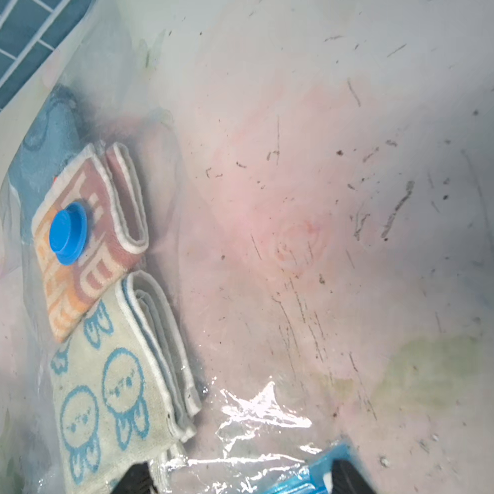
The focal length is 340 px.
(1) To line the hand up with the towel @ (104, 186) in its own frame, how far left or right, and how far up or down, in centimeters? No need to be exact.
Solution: Go 11 cm to the left and 3 cm up.
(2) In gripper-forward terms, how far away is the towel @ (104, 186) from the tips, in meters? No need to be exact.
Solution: 0.23 m from the fingertips.
